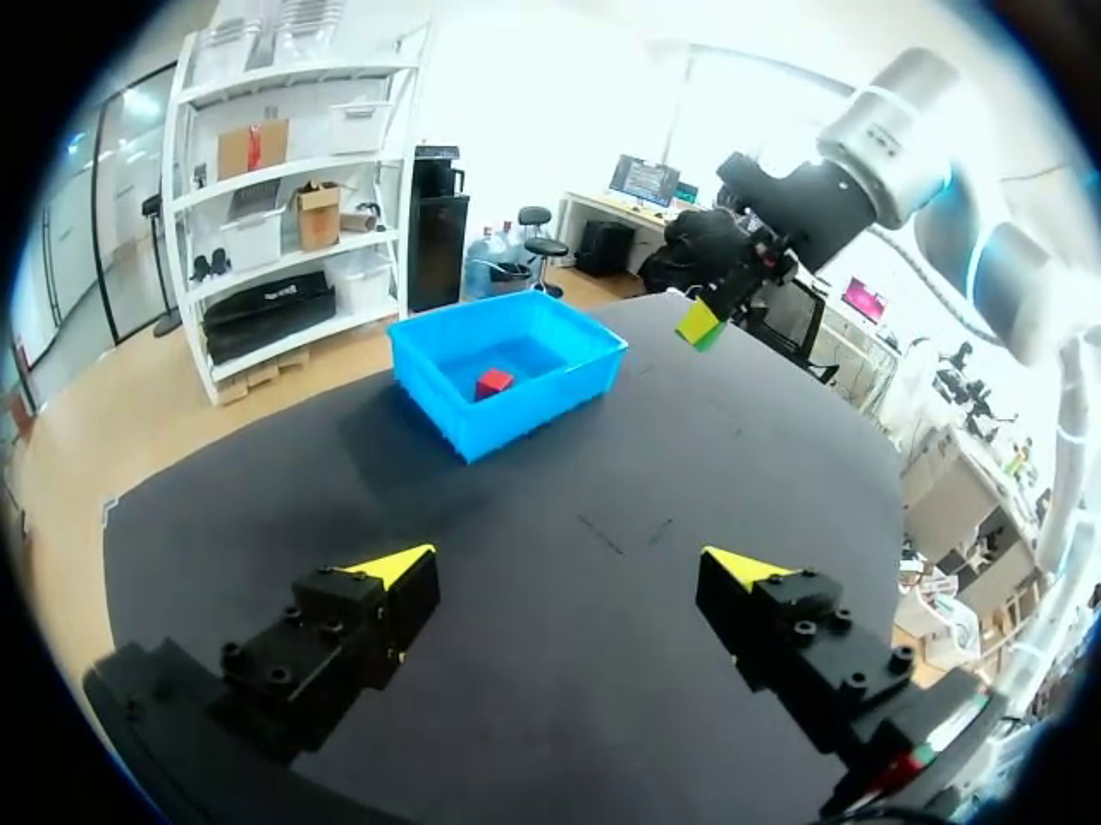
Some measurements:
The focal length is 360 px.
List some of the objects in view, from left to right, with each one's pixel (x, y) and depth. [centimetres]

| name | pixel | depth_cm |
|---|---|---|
| cardboard box | [319, 217] | 102.7 |
| white metal shelf | [341, 322] | 146.5 |
| white plastic container | [360, 281] | 143.8 |
| black cabinet | [437, 226] | 167.1 |
| water bottle | [477, 281] | 208.8 |
| red cube | [492, 382] | 37.0 |
| black stool | [542, 246] | 218.2 |
| blue plastic bin | [559, 358] | 48.7 |
| computer monitor | [656, 184] | 245.1 |
| black office chair | [788, 323] | 140.3 |

